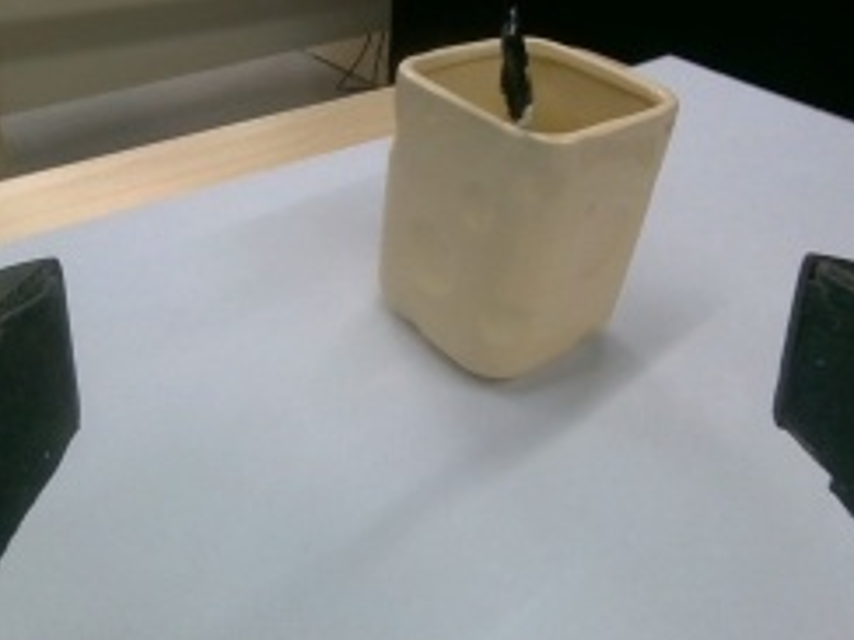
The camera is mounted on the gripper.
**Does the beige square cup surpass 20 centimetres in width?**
No.

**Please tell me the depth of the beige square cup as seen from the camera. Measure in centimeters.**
24.6 centimetres.

